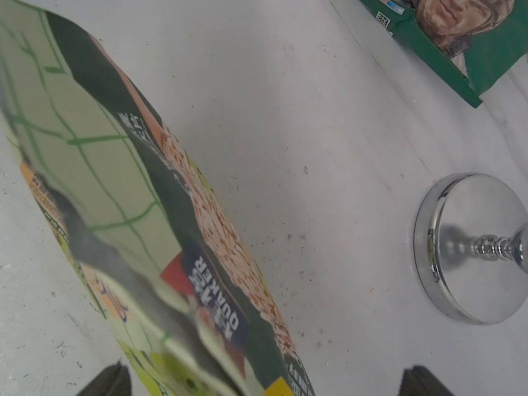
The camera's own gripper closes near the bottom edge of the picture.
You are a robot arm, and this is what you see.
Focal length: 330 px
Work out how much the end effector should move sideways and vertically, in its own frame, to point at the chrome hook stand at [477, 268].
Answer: 21.4 cm right; 13.1 cm down
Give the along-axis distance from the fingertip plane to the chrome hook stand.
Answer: ~21.6 cm
